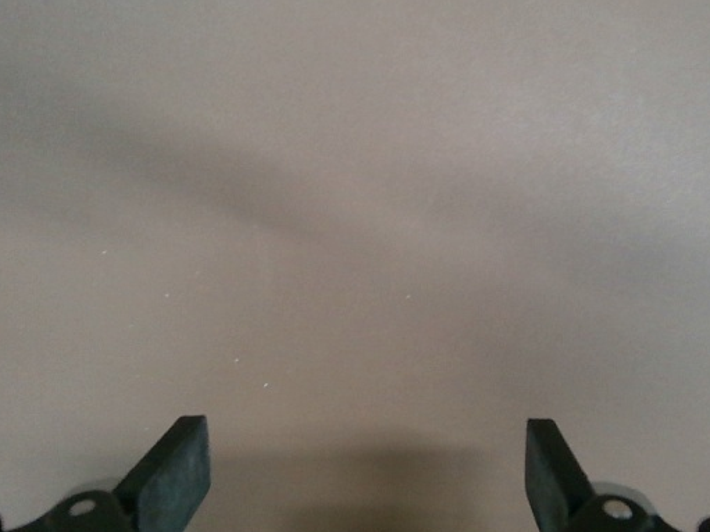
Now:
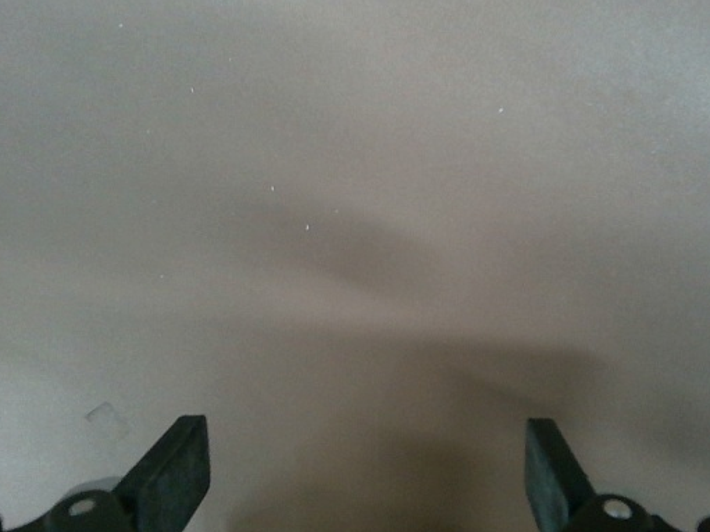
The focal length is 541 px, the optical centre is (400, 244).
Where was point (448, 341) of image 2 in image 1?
[376, 452]
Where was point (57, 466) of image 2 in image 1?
out of view
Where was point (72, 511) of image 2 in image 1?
on the gripper
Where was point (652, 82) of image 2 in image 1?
[509, 274]
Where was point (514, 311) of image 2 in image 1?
[423, 427]
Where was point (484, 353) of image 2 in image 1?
[403, 457]
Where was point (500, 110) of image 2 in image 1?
[405, 298]
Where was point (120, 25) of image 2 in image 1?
[103, 254]
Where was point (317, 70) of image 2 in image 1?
[266, 278]
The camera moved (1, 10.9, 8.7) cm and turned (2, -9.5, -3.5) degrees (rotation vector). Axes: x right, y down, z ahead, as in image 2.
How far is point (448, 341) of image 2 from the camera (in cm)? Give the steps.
In image 1: (376, 452)
Lens distortion: small
With the camera's turn undone = (376, 452) rotated by (-2, 9.5, 3.5) degrees = (453, 476)
Parallax in y = 476 − 341 = 135 px
Pixels from centre = 476 − 244 = 232 px
Depth = (focal length × move down − pixels from centre × move ahead) ÷ parallax = (541 × 10.9 − 232 × 8.7) ÷ 135 = (5896.9 − 2018.4) ÷ 135 = 3878.5 ÷ 135 = 28.7 cm
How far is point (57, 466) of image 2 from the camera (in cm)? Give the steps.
In image 1: out of view, so can't triangulate
Depth ≈ 32.8 cm
